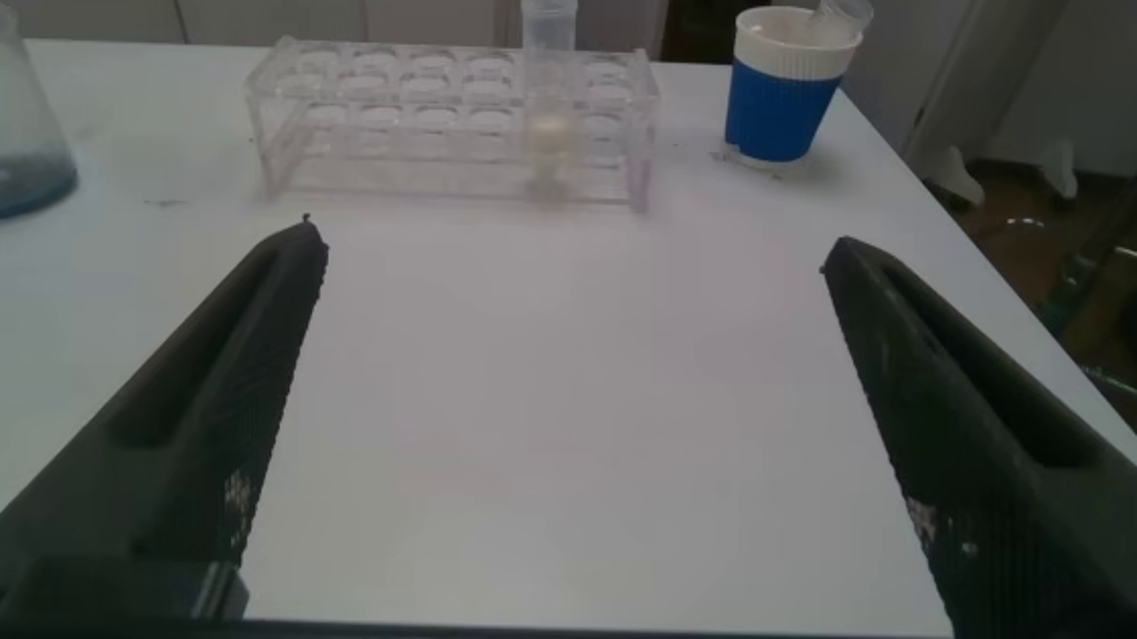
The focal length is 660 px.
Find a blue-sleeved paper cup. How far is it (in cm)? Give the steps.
Location: (789, 67)
Opposite edges: (740, 157), (807, 11)
Size in the image = sqrt((807 - 740)^2 + (157 - 11)^2) = 161 px
Actual size ≈ 10.4 cm
Distance = focal length * actual size / size in the image = 660 * 10.4 / 161 = 42.6 cm
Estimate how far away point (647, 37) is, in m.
1.224
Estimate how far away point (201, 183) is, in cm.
42.5
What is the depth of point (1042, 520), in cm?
7.0
